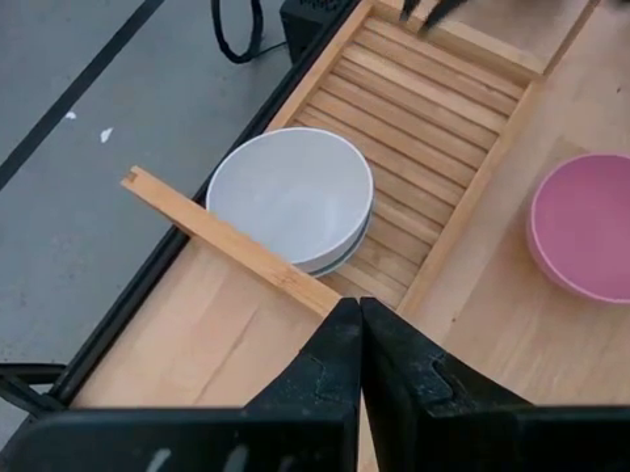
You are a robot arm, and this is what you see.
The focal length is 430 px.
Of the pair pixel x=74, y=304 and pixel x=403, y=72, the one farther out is pixel x=74, y=304.
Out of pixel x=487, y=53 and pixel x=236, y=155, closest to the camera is pixel x=236, y=155.
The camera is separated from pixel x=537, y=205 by 43 centimetres.
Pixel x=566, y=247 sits 44 centimetres from the camera.
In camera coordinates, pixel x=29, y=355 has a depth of 136 centimetres.
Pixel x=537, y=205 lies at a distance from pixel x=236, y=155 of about 31 centimetres.
